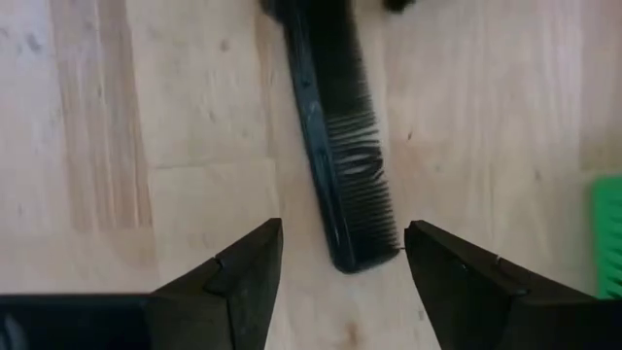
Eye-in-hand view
[INFO] range to the surface at (224, 272): 6.6 centimetres.
[INFO] depth of the surface at (234, 295): 6.1 centimetres.
[INFO] depth reading for the surface at (329, 265): 13.2 centimetres.
[INFO] viewer distance to the surface at (534, 256): 15.2 centimetres.
[INFO] range to the surface at (501, 103): 14.1 centimetres.
